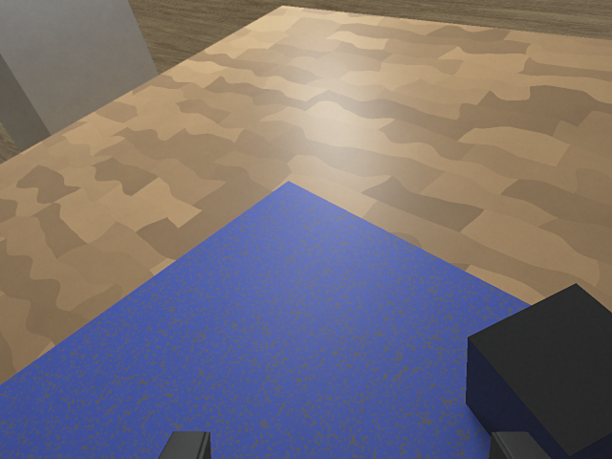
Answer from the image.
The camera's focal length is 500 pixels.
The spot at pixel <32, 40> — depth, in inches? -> Around 44.3 in.
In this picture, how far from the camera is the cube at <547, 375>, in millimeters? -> Around 142 mm.
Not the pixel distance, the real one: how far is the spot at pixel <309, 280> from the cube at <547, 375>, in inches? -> Around 4.9 in.
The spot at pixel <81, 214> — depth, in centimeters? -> Around 32.9 cm.
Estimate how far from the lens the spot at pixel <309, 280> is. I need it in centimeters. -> Around 24.5 cm.
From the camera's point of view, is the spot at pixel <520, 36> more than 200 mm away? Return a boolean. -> True
